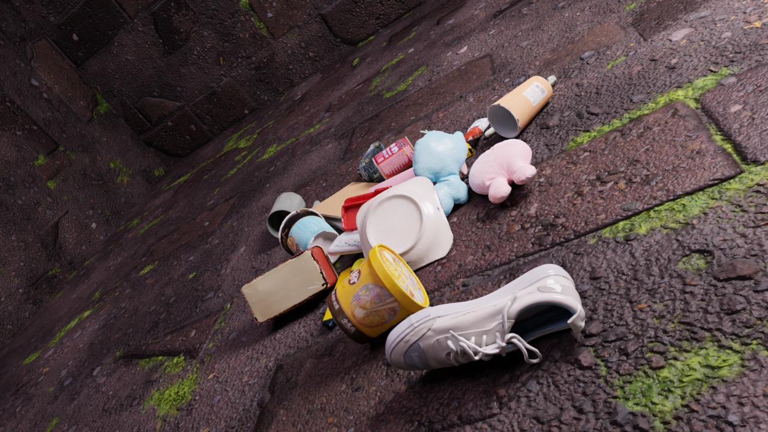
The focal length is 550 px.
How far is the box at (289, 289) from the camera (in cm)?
102.5
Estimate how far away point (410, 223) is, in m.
0.923
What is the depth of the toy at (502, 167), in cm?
94.1
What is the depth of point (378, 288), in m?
0.764
